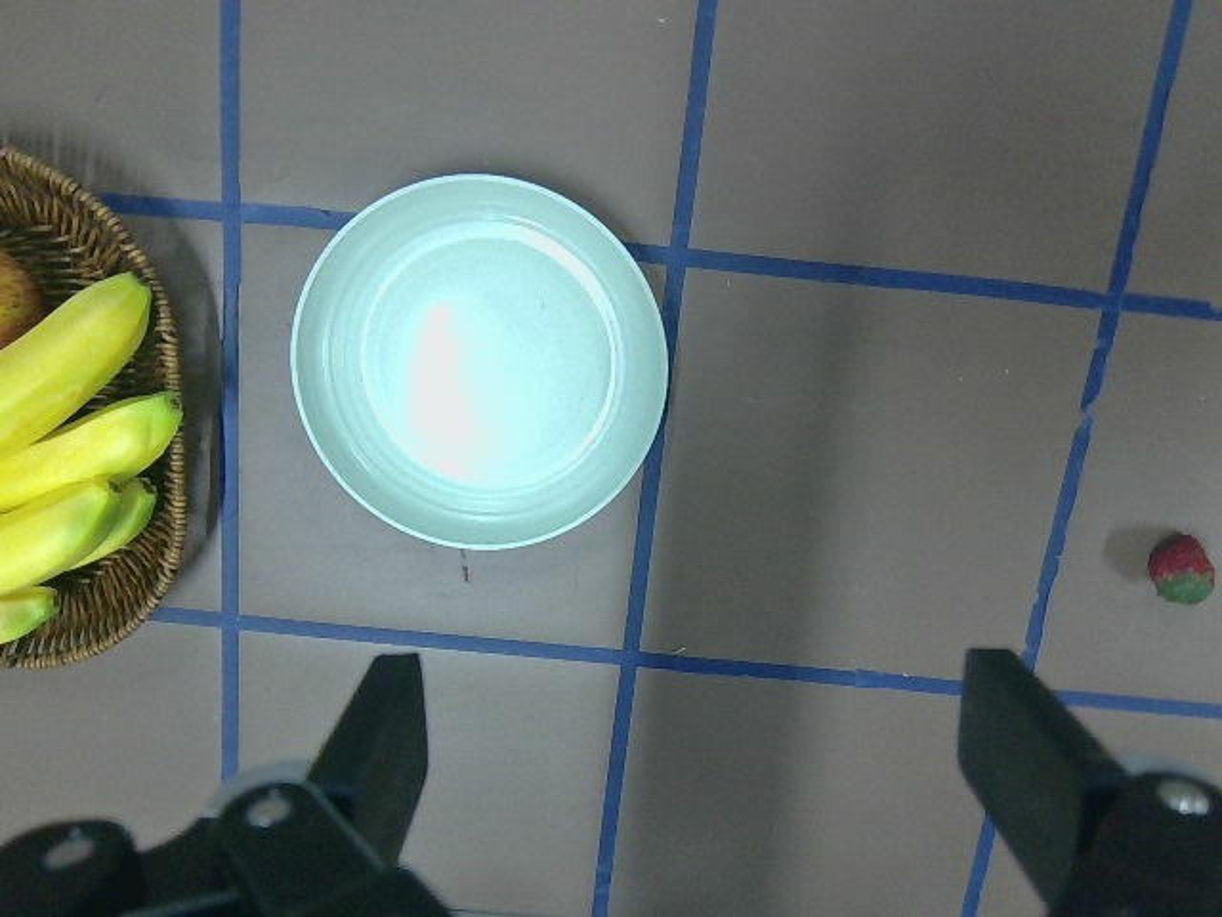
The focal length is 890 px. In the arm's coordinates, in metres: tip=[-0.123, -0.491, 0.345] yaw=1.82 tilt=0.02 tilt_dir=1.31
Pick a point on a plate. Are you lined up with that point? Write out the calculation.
Plate: at (478, 358)
Going straight down, the gripper lands at: (648, 397)
Gap right in the image ≈ -0.091 m
Gap up in the image ≈ 0.021 m
Image right, in the arm's axes = (cos(yaw), sin(yaw)) = (cos(1.82), sin(1.82)) = (-0.247, 0.969)
Image up, in the arm's axes = (-sin(yaw), cos(yaw)) = (-0.969, -0.247)
Move = gap right × image right + gap up × image up = -0.091 × (-0.247, 0.969) + 0.021 × (-0.969, -0.247) = (0.002, -0.093) m
Goal = tip + move = (-0.123, -0.491) + (0.002, -0.093) = (-0.121, -0.584) m
Distance to move = √(0.002² + (-0.093)²) = 0.093 m
Lined up (within 0.02 m)? 0.093 ≥ 0.02, so no
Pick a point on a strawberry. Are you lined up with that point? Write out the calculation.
Strawberry: at (1180, 572)
Going straight down, the gripper lands at: (648, 397)
Gap right in the image ≈ 0.294 m
Gap up in the image ≈ -0.104 m
Image right, in the arm's axes = (cos(yaw), sin(yaw)) = (cos(1.82), sin(1.82)) = (-0.247, 0.969)
Image up, in the arm's axes = (-sin(yaw), cos(yaw)) = (-0.969, -0.247)
Move = gap right × image right + gap up × image up = 0.294 × (-0.247, 0.969) + (-0.104) × (-0.969, -0.247) = (0.028, 0.311) m
Goal = tip + move = (-0.123, -0.491) + (0.028, 0.311) = (-0.095, -0.180) m
Distance to move = √(0.028² + 0.311²) = 0.312 m
Lined up (within 0.02 m)? 0.312 ≥ 0.02, so no
